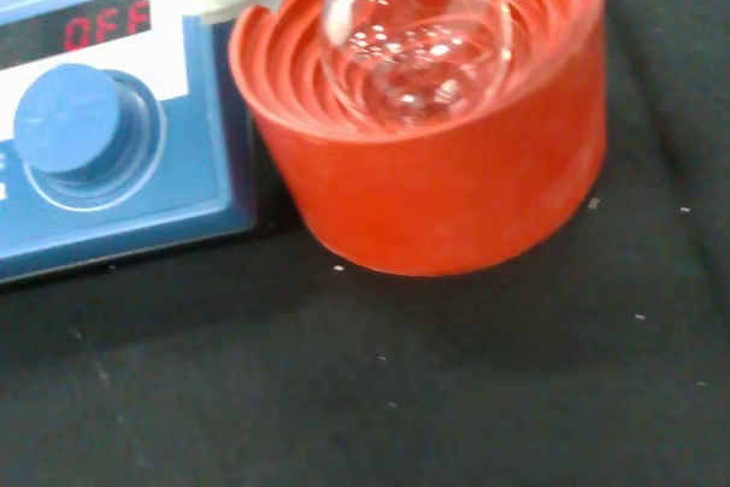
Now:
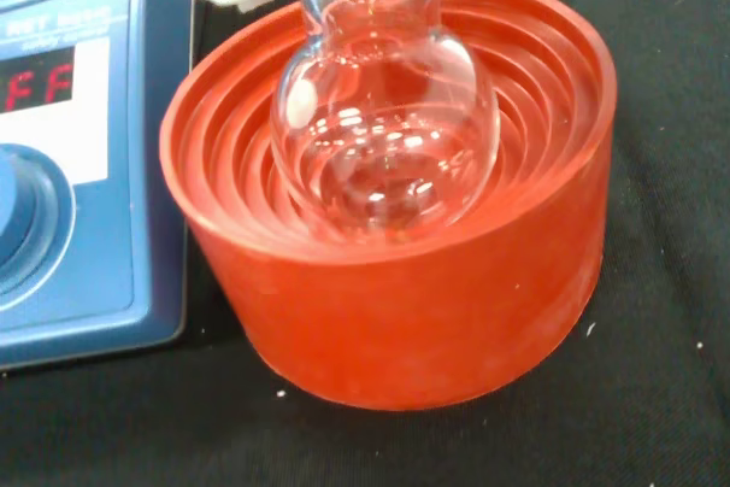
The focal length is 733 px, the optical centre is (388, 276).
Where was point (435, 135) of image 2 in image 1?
[457, 42]
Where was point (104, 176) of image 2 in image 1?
[185, 92]
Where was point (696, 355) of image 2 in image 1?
[680, 216]
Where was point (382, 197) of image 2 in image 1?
[416, 98]
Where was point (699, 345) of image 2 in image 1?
[683, 209]
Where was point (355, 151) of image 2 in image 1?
[391, 60]
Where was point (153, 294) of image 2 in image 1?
[233, 187]
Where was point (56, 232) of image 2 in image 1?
[150, 140]
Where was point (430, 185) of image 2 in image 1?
[455, 85]
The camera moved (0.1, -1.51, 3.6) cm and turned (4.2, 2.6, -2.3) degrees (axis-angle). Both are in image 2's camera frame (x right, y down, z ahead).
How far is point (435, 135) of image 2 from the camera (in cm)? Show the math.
In image 1: (457, 42)
Lens distortion: small
Without the rotation = (457, 42) rotated by (-4.2, -2.6, 2.3) degrees = (431, 103)
Parallax in y = 103 − 135 = -32 px
Pixels from centre = 103 − 276 = -173 px
Depth = (focal length × move down − pixels from centre × move ahead) / parallax = (733 × (-1.51) − (-173) × 3.6) / (-32) = (-1106.83 − (-622.8)) / (-32) = -484.03 / (-32) = 15.1 cm
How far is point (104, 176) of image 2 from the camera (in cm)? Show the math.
In image 1: (185, 92)
Lens distortion: small
Without the rotation = (185, 92) rotated by (-4.2, -2.6, 2.3) degrees = (159, 138)
Parallax in x = 159 − 104 = 55 px
Pixels from centre = 159 − 388 = -229 px
Depth = (focal length × move right − pixels from centre × move ahead) / parallax = (733 × 0.1 − (-229) × 3.6) / 55 = (73.3 − (-824.4)) / 55 = 897.7 / 55 = 16.3 cm
